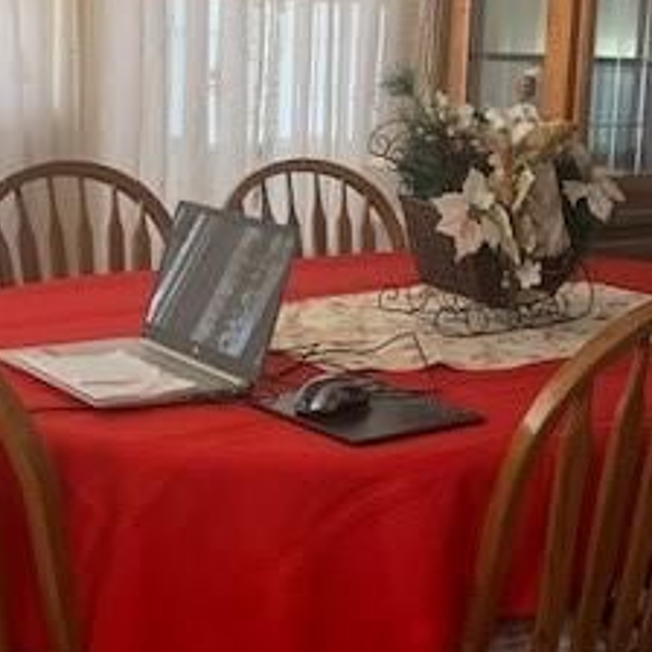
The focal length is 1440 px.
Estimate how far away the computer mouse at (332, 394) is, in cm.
177.0
